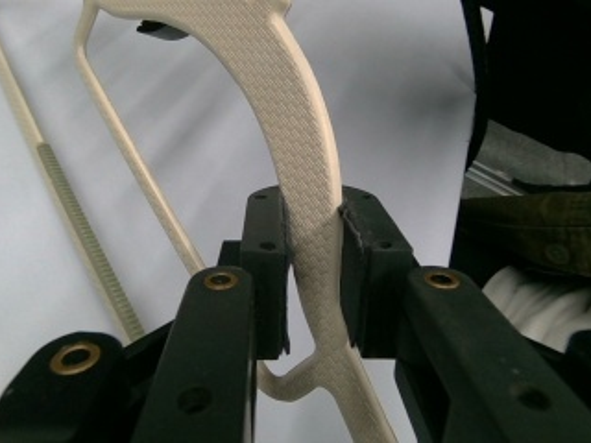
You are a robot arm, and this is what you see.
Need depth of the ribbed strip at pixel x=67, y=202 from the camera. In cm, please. 18.3 centimeters, roughly.
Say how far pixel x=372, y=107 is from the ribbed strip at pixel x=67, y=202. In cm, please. Looks like 20.2 centimeters.
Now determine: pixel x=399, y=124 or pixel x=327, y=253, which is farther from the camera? That would be pixel x=399, y=124.
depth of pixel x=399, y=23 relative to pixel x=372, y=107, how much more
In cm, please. 7.3 centimeters farther.
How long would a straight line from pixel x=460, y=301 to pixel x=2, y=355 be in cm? The distance is about 16.2 centimeters.
